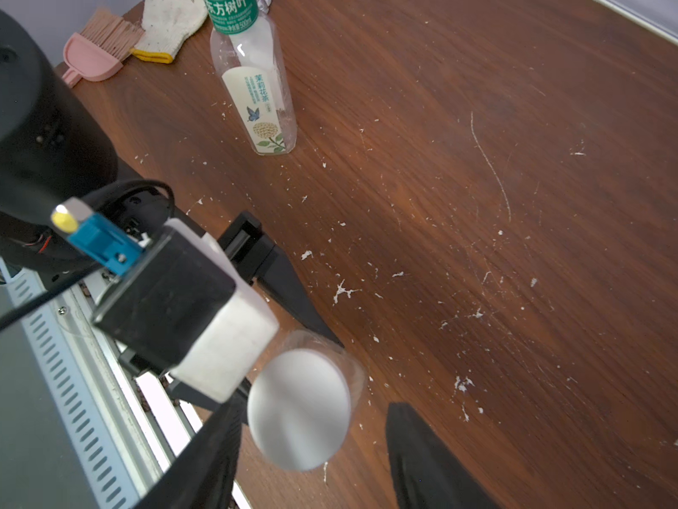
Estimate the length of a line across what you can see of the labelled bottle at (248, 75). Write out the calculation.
Physical size ≈ 6.2 cm
Opposite edges: (222, 81), (284, 68)
Apparent size = √((284 − 222)² + (81 − 68)²) = 63 px
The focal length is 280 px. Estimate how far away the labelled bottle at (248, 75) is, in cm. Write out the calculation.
Depth = focal length × physical size / apparent size = 280 × 6.2 / 63 = 27.6 cm
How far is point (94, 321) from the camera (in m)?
0.07
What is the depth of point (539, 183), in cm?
34.0
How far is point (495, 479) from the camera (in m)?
0.27
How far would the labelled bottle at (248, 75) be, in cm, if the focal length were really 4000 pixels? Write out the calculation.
Depth = focal length × physical size / apparent size = 4000 × 6.2 / 63 = 393.7 cm
